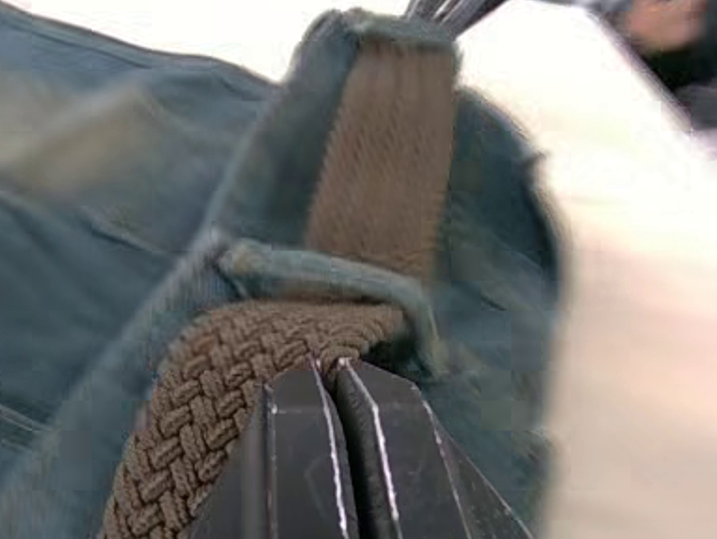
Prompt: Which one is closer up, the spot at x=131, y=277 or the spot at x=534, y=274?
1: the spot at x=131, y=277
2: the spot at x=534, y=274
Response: 1

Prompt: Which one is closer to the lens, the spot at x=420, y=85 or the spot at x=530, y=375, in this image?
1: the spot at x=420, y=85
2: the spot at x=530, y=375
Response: 1

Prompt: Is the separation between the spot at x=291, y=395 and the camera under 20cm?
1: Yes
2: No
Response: 1

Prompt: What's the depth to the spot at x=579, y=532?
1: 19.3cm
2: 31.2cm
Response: 1

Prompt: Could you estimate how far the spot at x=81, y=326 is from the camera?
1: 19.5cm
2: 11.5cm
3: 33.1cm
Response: 1

